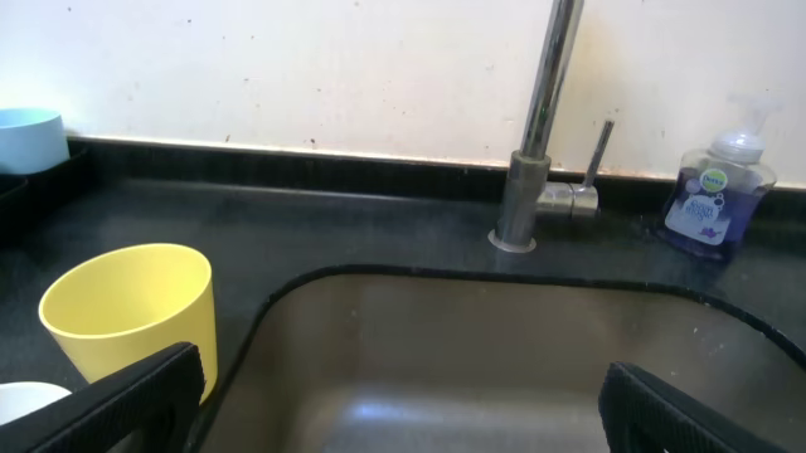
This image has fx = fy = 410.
I need to center on the yellow cup. Shift left or right?
A: left
B: right
-> A
How far are the pincers' tips from the faucet?
A: 131mm
B: 511mm
C: 207mm
D: 325mm
-> D
